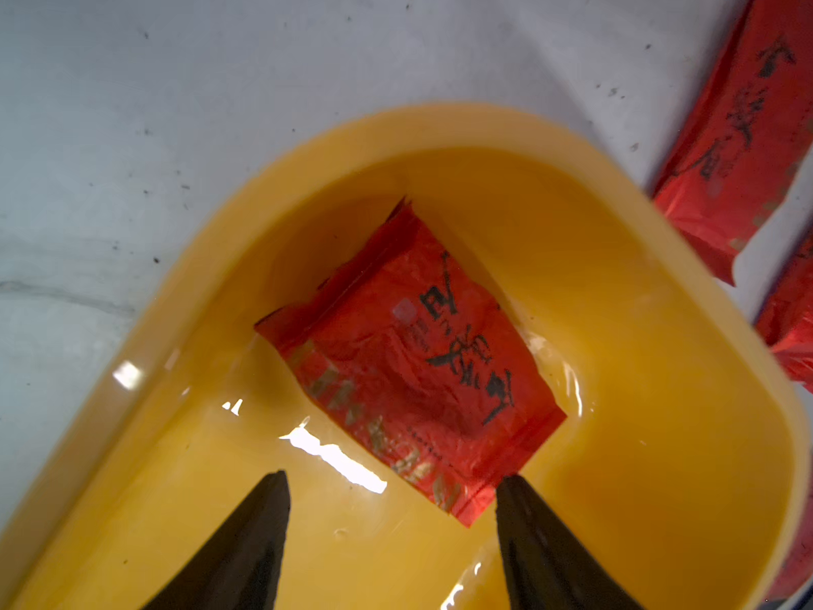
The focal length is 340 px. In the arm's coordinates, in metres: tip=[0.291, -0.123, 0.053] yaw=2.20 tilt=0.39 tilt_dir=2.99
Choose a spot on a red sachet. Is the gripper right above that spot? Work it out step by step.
Red sachet: at (403, 349)
Where the gripper would land: (388, 470)
Error right in the picture ≈ 0.004 m
Error up in the picture ≈ 0.036 m
Picture right, in the arm's axes = (cos(yaw), sin(yaw)) = (cos(2.20), sin(2.20)) = (-0.589, 0.808)
Picture up, in the arm's axes = (-sin(yaw), cos(yaw)) = (-0.808, -0.589)
Move = error right · picture right + error up · picture up = 0.004 · (-0.589, 0.808) + 0.036 · (-0.808, -0.589) = (-0.031, -0.018) m
Goal = tip + move = (0.291, -0.123) + (-0.031, -0.018) = (0.260, -0.141) m
Distance to move = √((-0.031)² + (-0.018)²) = 0.036 m
Lined up (within 0.02 m)? 0.036 ≥ 0.02, so no
